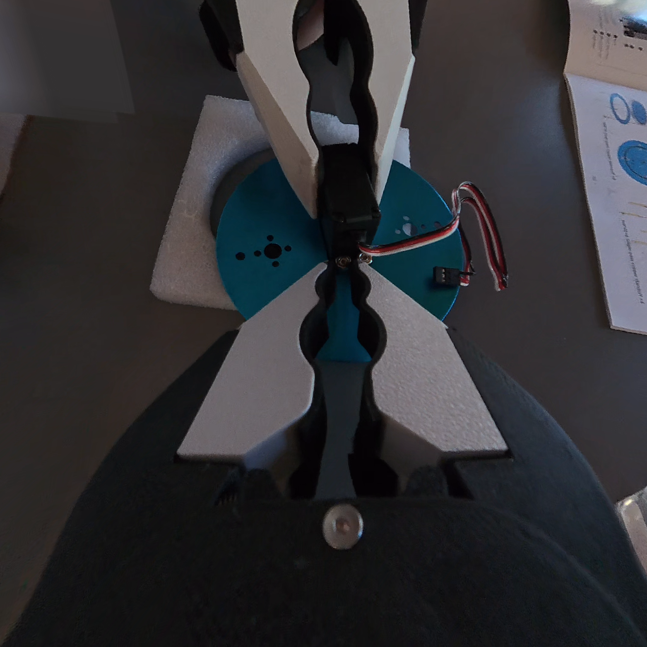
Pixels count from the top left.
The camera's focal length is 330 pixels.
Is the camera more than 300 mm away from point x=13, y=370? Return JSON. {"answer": false}
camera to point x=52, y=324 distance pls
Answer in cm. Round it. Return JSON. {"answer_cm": 15}
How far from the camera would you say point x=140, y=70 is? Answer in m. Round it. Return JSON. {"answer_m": 0.20}
